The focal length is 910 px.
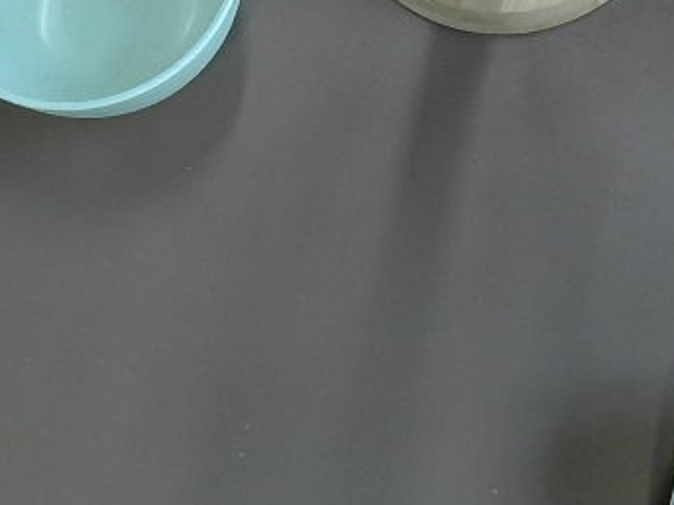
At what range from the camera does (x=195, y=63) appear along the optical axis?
0.360m

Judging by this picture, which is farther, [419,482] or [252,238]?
[252,238]

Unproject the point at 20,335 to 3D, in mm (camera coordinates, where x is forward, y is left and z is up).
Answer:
(396, 137, -36)

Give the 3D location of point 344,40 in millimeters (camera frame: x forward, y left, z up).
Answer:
(408, -4, 95)

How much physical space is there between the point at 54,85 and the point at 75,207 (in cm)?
5.3

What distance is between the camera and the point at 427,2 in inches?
15.72

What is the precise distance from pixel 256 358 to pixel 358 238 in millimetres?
67

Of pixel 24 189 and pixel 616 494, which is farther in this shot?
pixel 24 189

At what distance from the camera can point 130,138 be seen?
1.340 feet

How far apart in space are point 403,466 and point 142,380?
0.116m

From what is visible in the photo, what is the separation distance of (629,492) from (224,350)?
0.176 meters

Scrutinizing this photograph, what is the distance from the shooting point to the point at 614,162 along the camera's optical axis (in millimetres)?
386

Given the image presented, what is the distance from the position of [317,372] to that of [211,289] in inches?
2.30

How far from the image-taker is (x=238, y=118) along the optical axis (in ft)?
1.330

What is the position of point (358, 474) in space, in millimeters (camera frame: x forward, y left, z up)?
(372, -9, -92)

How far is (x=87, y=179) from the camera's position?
407 millimetres

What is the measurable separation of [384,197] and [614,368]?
120mm

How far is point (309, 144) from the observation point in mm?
400

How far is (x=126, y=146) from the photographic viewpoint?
16.05 inches

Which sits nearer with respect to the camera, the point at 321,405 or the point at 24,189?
the point at 321,405

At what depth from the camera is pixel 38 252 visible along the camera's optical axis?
40.2cm
